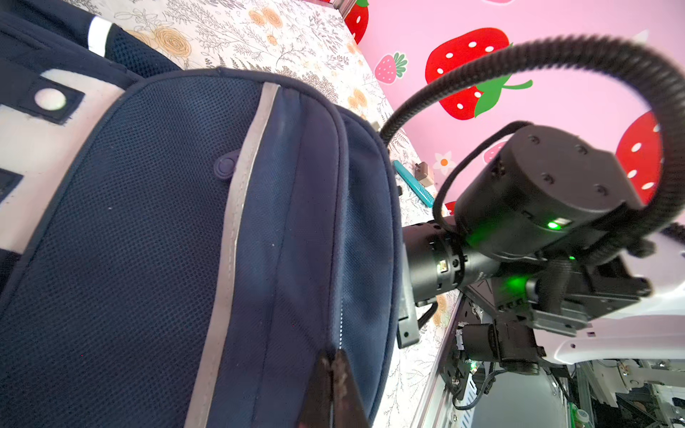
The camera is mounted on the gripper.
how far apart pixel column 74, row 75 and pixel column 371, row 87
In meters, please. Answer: 0.556
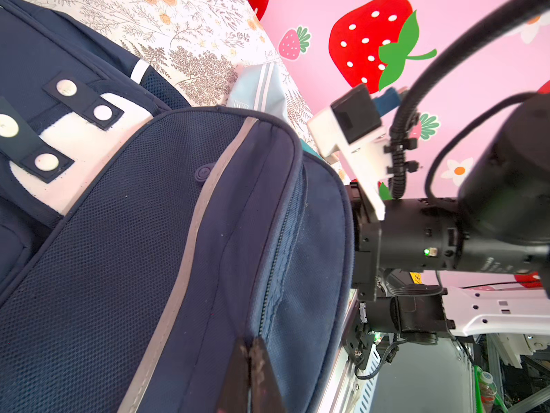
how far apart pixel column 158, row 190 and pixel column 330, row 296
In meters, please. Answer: 0.146
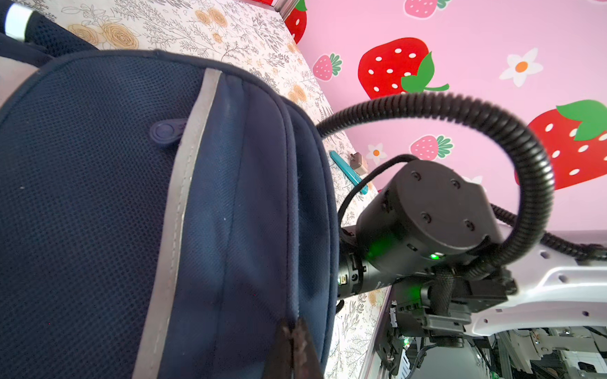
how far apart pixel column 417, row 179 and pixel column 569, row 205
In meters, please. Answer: 0.669
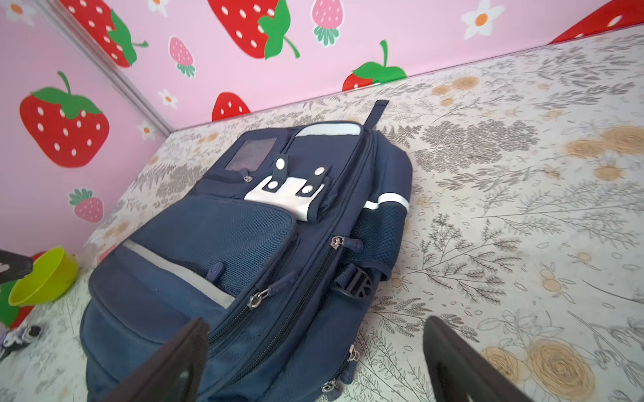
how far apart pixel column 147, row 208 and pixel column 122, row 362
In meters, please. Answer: 0.455
